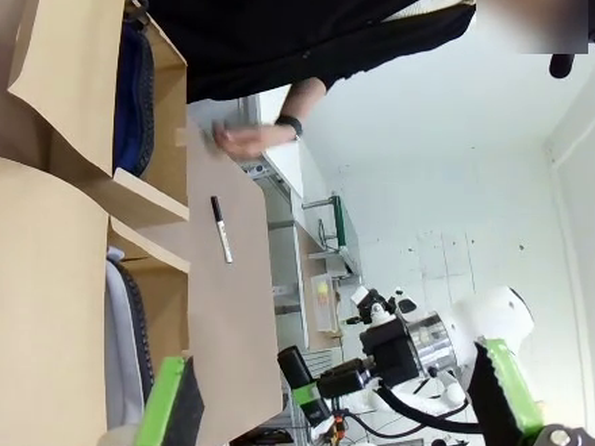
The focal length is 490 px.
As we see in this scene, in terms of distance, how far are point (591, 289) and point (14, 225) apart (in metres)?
3.248

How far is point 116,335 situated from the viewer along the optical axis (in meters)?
0.433

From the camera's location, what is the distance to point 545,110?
9.749ft

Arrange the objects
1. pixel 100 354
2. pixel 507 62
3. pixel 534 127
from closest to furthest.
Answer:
pixel 100 354
pixel 507 62
pixel 534 127

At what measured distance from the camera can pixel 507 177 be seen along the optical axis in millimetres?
3365

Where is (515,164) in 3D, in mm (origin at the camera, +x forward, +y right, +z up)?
(3385, 1620, 445)

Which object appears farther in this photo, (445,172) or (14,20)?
(445,172)

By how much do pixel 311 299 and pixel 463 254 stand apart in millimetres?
1626

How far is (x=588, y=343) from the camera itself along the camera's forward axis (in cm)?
277.7

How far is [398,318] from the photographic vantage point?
0.665 m

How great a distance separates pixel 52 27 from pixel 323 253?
1.996 m

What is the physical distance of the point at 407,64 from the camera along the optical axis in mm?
2634

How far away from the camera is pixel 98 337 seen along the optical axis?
0.388 metres

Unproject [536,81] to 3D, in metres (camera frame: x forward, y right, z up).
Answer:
(2.707, 1.471, 0.885)

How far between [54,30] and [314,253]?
6.237 ft

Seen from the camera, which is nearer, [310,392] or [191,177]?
[310,392]

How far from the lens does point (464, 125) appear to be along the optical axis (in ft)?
10.379

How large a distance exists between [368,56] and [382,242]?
257.5 cm

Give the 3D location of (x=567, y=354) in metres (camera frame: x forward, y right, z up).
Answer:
(2.862, 1.806, -0.879)

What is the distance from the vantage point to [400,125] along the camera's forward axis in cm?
317.6

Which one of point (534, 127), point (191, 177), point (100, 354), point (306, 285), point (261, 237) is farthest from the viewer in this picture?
point (534, 127)

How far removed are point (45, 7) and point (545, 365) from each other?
3.329 meters
